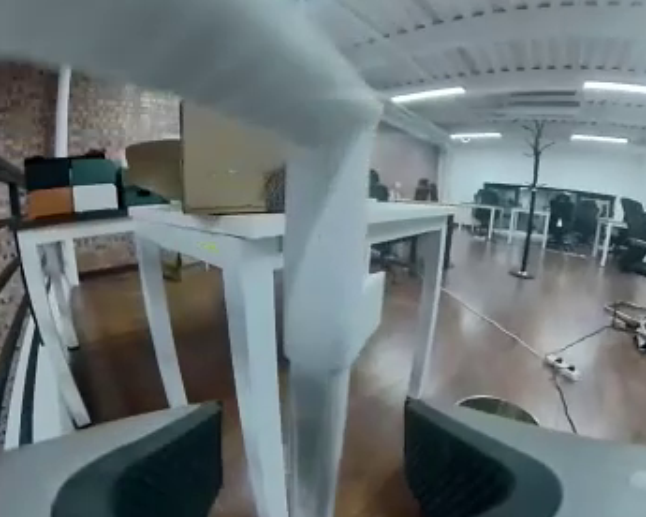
quick check: the surface at x=154, y=366 or the surface at x=542, y=81 closer to cam? Answer: surface at x=154, y=366
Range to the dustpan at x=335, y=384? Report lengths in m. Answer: can't see any dustpan
Using depth, how far is the floor at x=530, y=364 from the surface at x=143, y=238? Report lengths in m. Answer: 1.79
Quick one: depth of the white table leg at x=253, y=401? Report lengths in m. Answer: 0.37
